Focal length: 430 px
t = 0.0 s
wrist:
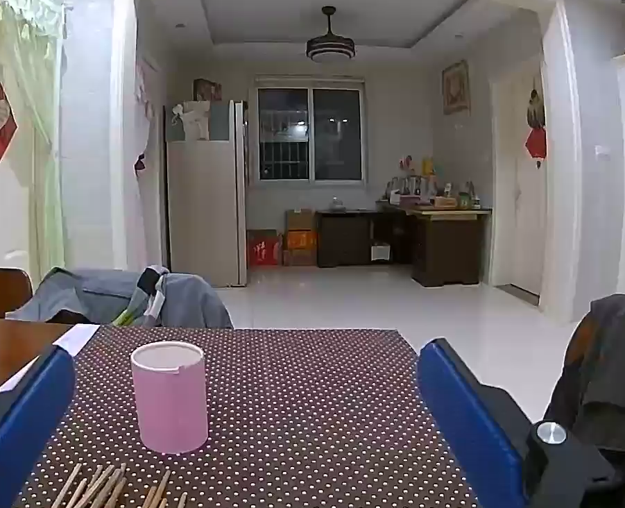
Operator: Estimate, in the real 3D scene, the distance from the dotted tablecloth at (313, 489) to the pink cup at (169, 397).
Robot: ~0.18m
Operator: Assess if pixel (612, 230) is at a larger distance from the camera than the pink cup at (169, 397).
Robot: Yes
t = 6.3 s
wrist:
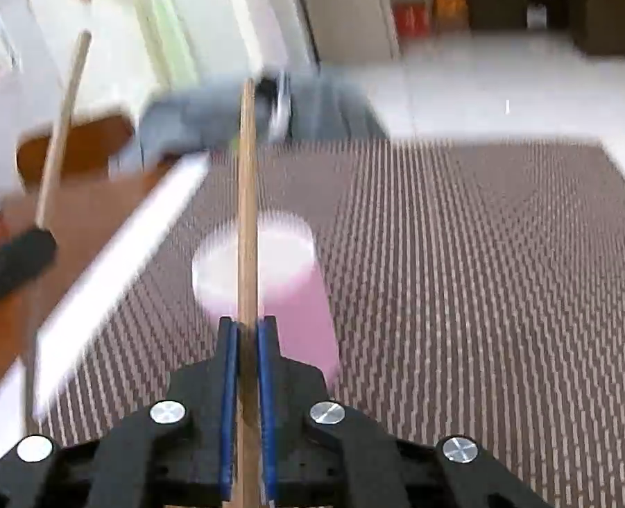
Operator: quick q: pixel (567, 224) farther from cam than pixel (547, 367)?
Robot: Yes
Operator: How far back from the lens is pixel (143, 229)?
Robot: ~0.53m
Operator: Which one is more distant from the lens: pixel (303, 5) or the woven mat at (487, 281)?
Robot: Pixel (303, 5)
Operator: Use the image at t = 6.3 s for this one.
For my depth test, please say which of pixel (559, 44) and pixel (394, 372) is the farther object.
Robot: Pixel (559, 44)
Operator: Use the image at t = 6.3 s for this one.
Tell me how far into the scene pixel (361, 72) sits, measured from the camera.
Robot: ~3.29m
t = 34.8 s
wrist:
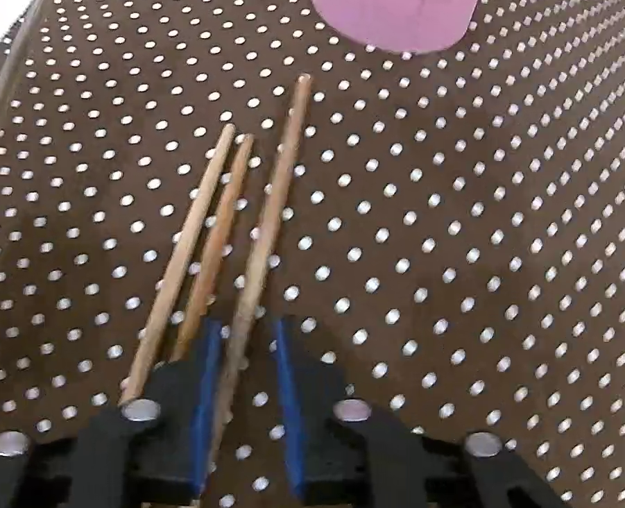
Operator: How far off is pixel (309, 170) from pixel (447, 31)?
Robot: ~0.09m
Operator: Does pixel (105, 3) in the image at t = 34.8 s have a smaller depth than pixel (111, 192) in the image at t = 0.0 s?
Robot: Yes
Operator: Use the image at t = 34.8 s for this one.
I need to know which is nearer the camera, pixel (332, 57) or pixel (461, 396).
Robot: Pixel (461, 396)
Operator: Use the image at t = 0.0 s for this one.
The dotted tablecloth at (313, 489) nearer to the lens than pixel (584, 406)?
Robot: Yes
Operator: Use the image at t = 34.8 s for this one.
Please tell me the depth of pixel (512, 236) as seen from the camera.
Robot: ~0.15m
